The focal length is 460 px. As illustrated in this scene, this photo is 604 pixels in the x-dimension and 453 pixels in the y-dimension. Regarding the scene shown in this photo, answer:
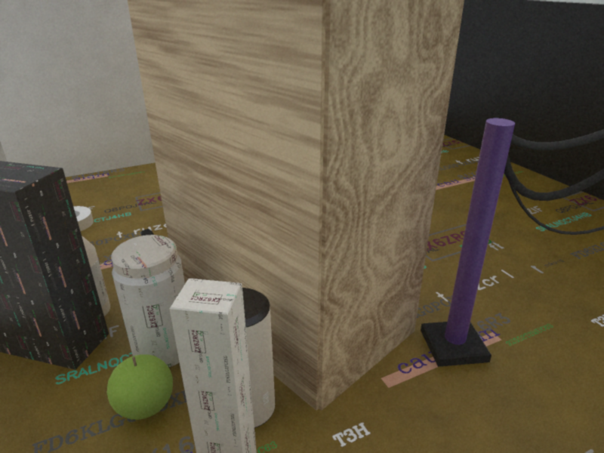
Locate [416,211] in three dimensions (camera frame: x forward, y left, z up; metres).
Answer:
(0.451, -0.113, 0.015)

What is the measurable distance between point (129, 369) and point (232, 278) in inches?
5.20

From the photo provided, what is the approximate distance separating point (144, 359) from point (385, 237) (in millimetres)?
260

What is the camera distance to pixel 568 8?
2.794ft

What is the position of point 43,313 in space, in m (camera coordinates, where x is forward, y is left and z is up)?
(0.472, 0.267, -0.090)

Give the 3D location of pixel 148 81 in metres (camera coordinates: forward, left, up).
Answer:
(0.472, 0.158, 0.150)

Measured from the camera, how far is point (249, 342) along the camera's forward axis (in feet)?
1.26

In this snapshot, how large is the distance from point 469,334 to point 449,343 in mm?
31

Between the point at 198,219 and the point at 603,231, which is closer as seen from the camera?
the point at 198,219

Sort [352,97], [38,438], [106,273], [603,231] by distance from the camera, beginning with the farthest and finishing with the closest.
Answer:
1. [603,231]
2. [106,273]
3. [38,438]
4. [352,97]

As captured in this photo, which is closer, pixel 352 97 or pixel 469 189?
pixel 352 97

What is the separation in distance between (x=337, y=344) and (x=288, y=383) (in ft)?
0.28

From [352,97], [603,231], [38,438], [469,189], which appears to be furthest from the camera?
[469,189]

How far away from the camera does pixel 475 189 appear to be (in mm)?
433

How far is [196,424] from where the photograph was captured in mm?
346

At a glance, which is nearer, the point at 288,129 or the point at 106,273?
the point at 288,129

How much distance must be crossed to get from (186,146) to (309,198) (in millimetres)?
176

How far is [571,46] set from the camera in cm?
86.1

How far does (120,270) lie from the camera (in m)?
0.44

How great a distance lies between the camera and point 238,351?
319 millimetres

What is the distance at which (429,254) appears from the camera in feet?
2.32

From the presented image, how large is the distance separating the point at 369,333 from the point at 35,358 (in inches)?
14.73

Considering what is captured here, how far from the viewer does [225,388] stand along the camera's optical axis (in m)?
0.32
